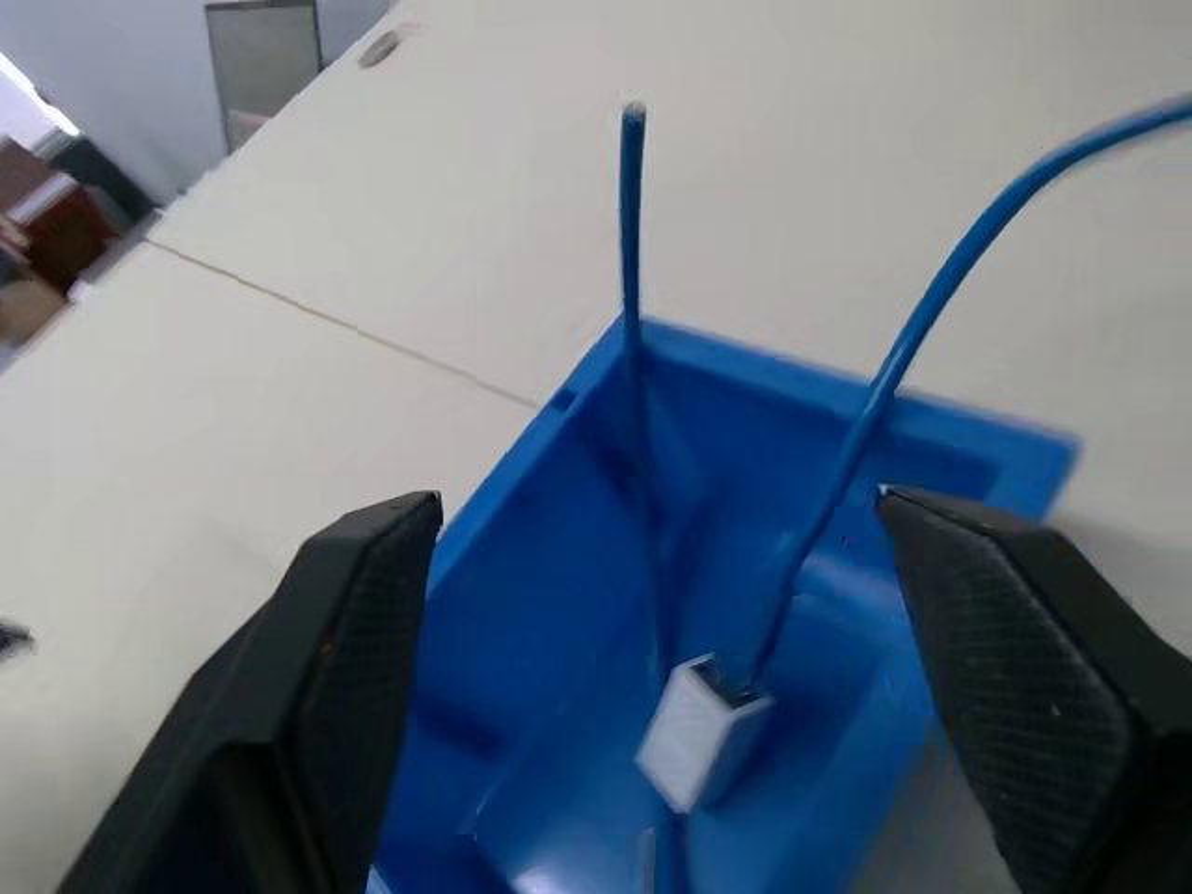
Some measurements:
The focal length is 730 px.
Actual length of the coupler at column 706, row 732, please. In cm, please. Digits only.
3.5
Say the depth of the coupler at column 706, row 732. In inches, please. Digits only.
7.0
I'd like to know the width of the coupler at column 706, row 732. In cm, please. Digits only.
2.4
